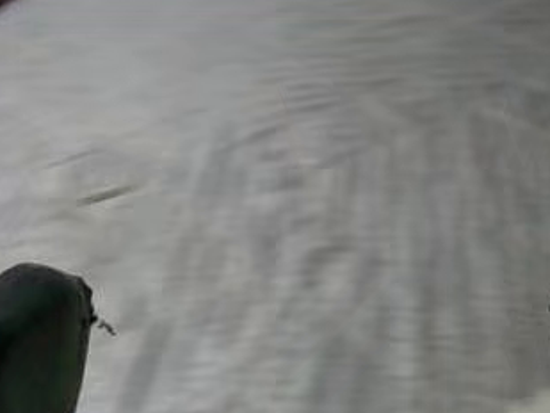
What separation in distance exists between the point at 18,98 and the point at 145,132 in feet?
0.65

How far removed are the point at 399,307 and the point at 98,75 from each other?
1.808 ft

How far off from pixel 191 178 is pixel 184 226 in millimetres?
79

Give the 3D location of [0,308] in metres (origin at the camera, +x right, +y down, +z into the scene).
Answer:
(-0.030, 0.011, 0.080)

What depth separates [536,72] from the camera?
2.904 feet

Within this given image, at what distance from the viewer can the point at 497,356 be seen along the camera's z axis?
0.53 metres

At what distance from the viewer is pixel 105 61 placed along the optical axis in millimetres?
976

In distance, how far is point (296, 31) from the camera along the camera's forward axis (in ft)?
3.34

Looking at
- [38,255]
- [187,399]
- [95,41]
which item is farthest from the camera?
[95,41]

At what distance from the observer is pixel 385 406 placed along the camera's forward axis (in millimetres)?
496

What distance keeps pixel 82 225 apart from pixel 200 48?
38.5 centimetres

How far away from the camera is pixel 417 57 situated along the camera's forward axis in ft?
3.06

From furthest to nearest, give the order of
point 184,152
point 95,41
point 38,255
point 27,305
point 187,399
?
point 95,41 → point 184,152 → point 38,255 → point 187,399 → point 27,305

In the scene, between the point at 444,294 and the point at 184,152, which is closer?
the point at 444,294

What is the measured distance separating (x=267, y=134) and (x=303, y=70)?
0.505 feet

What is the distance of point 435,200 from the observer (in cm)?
68.9

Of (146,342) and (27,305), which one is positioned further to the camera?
(146,342)

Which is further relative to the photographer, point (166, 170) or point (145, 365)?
point (166, 170)

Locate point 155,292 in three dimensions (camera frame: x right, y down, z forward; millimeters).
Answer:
(-100, 73, 607)

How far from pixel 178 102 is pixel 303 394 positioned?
0.47 metres

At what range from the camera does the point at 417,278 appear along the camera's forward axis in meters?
0.60

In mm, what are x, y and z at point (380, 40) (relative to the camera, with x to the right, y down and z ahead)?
(139, -219, 977)

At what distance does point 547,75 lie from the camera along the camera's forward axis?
876 mm
